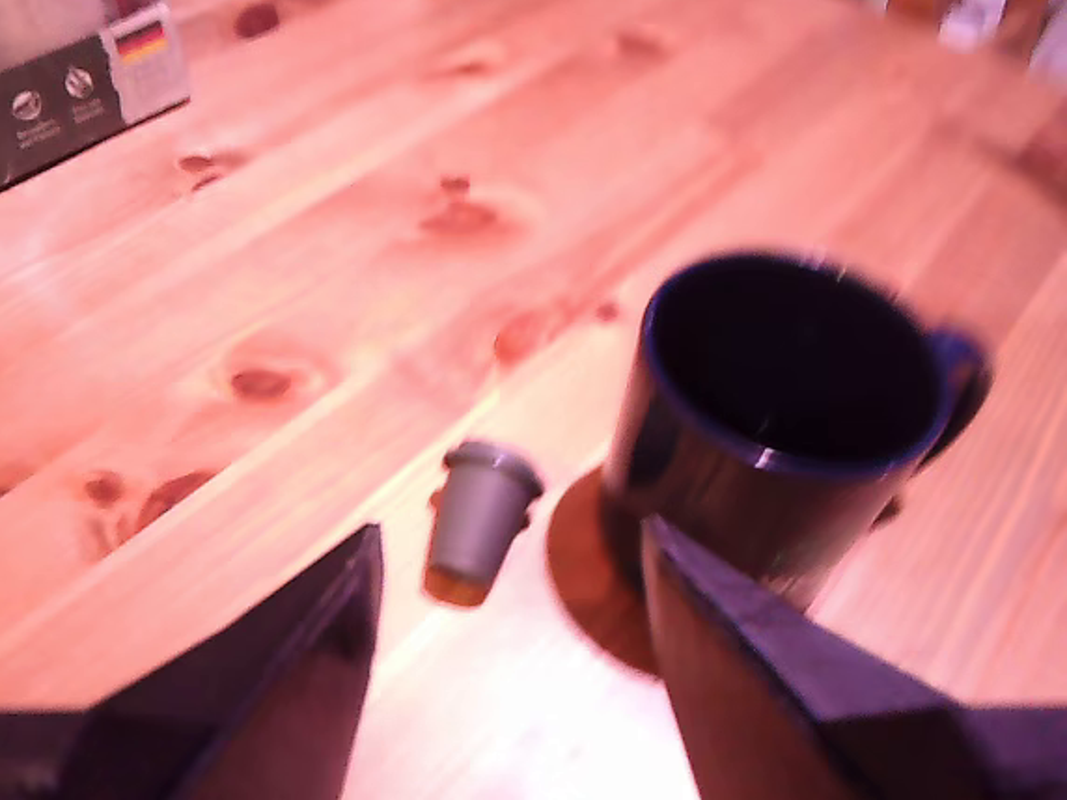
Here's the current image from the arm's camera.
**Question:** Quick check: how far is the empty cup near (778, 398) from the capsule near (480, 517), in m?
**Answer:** 0.109 m

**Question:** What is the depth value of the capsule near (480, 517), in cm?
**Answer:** 27.2 cm

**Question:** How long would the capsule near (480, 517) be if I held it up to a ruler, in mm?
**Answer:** 53 mm

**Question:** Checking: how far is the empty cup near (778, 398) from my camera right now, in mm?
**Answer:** 288 mm

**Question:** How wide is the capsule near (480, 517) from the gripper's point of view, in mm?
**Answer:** 29 mm

